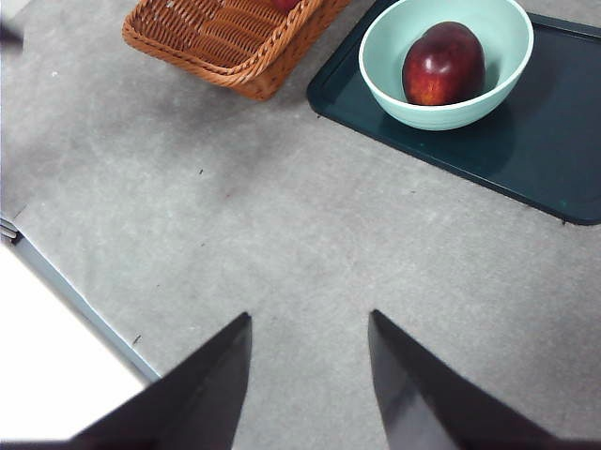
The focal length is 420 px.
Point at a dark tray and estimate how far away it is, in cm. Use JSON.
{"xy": [532, 150], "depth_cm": 31.3}
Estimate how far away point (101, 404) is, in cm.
32.8
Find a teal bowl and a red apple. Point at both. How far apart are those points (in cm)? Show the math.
Teal bowl: at (501, 25), depth ~ 31.8 cm
Red apple: at (443, 67), depth ~ 30.0 cm
Difference in the image plane ~ 6.2 cm
Depth difference = 31.8 - 30.0 = 1.8 cm
Total distance = sqrt(difference in the image plane**2 + depth difference**2) = sqrt(6.2**2 + 1.8**2) = 6.5 cm
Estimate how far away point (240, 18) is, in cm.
46.8
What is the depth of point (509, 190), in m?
0.30
